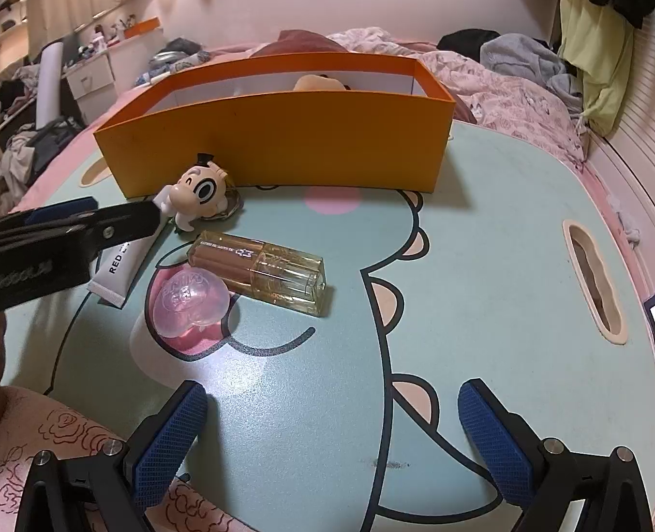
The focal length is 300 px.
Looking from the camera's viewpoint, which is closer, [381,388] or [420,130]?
[381,388]

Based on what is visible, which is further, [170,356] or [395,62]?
[395,62]

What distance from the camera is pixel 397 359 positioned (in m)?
0.12

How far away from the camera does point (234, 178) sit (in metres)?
0.19

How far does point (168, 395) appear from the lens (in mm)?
108

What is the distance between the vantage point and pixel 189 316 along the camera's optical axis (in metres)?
0.12

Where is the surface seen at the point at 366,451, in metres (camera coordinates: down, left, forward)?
(0.068, -0.014, 0.094)

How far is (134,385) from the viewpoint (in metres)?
0.11

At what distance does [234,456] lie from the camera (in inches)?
3.65

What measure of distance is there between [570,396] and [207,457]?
6.59 inches

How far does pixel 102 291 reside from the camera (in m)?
0.14

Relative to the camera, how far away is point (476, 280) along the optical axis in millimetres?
143

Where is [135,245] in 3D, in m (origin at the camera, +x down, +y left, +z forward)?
(-0.015, 0.112, 0.149)

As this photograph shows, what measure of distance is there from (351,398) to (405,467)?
0.04m

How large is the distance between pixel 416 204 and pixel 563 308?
0.11 m

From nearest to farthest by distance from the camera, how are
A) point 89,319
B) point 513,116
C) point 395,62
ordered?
point 89,319
point 395,62
point 513,116

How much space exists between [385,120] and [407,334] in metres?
0.11

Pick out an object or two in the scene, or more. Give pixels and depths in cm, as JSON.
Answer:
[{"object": "heart-shaped case", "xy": [189, 305], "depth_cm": 12.6}]
